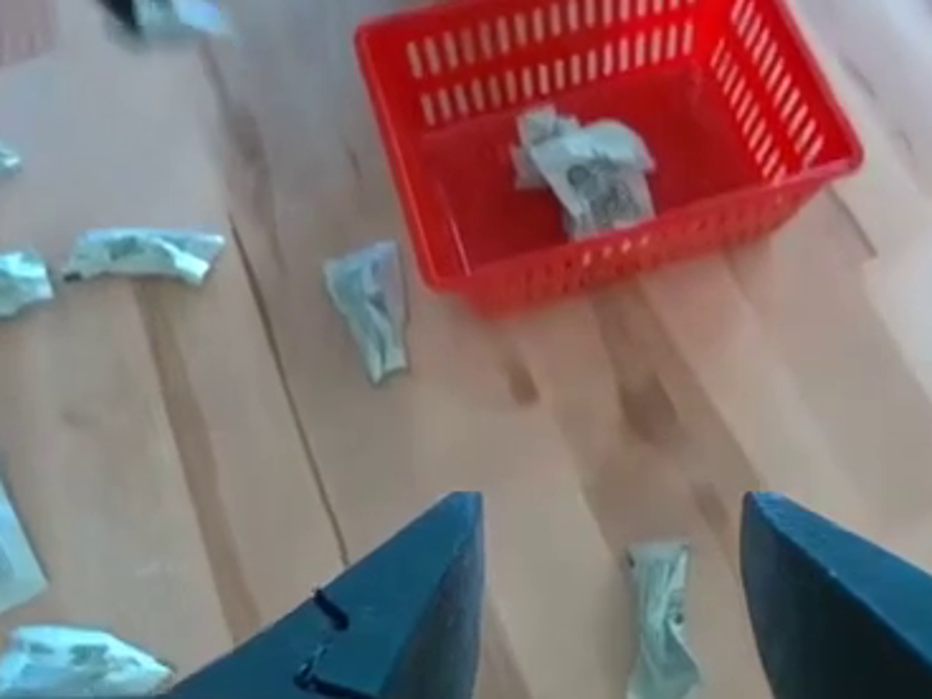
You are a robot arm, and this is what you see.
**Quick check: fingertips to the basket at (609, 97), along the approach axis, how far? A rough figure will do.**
About 0.27m.

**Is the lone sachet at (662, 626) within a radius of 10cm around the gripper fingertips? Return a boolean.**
False

